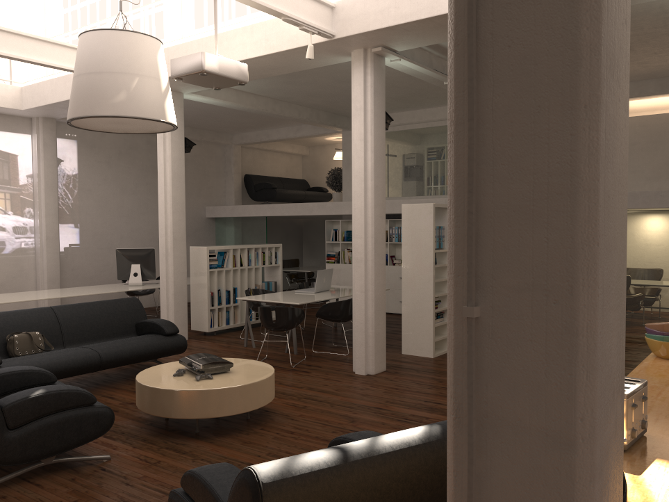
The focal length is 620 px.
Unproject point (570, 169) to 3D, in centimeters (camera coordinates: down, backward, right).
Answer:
(-20, -152, 58)

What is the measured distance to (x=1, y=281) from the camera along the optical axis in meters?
14.7

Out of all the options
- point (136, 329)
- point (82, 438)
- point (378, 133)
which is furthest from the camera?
point (136, 329)

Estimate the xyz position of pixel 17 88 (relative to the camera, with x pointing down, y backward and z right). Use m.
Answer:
(-3.64, -13.95, -7.12)

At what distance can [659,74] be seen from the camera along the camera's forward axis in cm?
1238

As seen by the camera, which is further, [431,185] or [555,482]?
[431,185]

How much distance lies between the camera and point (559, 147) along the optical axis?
5.03 ft

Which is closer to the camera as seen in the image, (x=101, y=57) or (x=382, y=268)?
(x=101, y=57)

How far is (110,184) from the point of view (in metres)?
16.9

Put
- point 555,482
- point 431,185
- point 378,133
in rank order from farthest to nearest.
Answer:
point 431,185
point 378,133
point 555,482

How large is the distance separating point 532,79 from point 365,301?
803 cm

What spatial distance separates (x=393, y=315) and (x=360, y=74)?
7.99 metres

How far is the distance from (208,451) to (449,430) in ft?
16.7

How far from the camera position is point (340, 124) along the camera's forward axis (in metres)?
16.8

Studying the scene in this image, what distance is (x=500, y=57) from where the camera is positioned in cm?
162

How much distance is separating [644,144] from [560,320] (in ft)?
44.6

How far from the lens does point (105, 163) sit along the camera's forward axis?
16.8m

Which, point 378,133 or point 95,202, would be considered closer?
point 378,133

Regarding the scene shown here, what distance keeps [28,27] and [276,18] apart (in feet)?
28.9

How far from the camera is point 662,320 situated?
40.5 ft

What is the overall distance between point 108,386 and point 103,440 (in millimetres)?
2451

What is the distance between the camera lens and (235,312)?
45.0 ft

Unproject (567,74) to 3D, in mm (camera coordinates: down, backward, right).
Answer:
(-436, -1517, 575)
